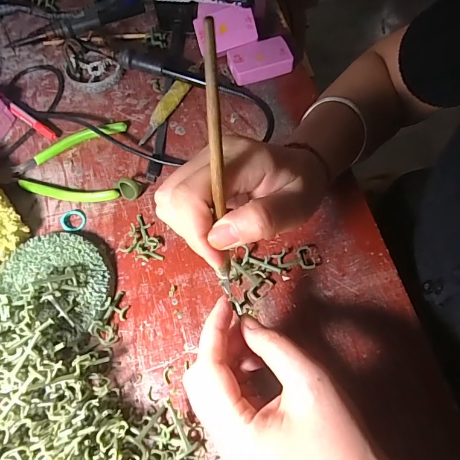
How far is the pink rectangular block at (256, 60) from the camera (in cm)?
43.1
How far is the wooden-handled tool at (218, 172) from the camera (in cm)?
18.7
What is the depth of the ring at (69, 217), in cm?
36.1
